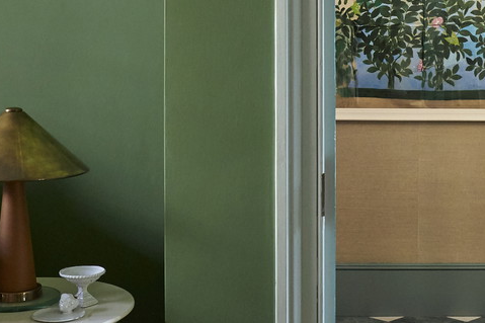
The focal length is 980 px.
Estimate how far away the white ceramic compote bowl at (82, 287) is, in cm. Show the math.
Opposite edges: (58, 272), (105, 272)
Real size ≈ 10.1 cm
Size in the image = 105 - 58 = 47 px
Distance from the camera = focal length · real size / size in the image = 980 · 10.1 / 47 = 210.6 cm
